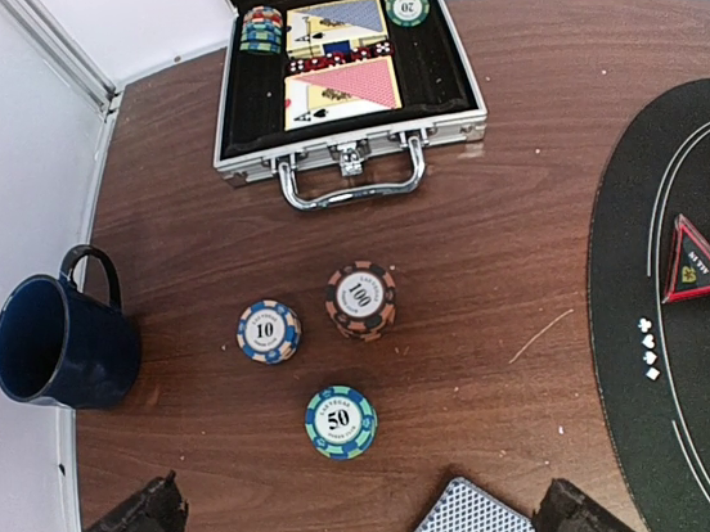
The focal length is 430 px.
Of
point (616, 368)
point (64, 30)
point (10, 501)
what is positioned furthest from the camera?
point (64, 30)

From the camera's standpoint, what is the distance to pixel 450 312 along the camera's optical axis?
10.67 inches

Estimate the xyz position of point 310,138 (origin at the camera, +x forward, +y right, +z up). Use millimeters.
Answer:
(306, -32, 93)

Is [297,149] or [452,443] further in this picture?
[297,149]

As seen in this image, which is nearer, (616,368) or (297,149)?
(616,368)

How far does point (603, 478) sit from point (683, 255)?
16.2 centimetres

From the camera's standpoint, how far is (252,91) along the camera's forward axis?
345 millimetres

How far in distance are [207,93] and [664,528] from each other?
0.525 metres

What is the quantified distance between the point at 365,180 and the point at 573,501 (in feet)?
0.896

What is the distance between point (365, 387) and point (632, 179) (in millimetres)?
248

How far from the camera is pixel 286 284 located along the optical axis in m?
0.301

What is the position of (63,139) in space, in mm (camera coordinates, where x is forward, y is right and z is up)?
(414, -339, 152)

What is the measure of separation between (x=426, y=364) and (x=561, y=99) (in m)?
0.244

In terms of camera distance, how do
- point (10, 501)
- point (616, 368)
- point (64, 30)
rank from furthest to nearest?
point (64, 30) → point (10, 501) → point (616, 368)

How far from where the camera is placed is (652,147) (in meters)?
0.283

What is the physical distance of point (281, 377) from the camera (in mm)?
277

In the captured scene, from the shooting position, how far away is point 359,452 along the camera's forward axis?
0.766 ft

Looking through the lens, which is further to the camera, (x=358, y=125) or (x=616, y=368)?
(x=358, y=125)

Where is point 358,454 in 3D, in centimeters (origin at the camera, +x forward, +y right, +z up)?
(23.4, 0.2, -10.9)

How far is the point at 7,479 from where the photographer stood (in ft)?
0.866

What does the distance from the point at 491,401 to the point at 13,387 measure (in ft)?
1.054

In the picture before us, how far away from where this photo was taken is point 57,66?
0.395 meters

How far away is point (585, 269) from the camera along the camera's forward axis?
0.863 feet
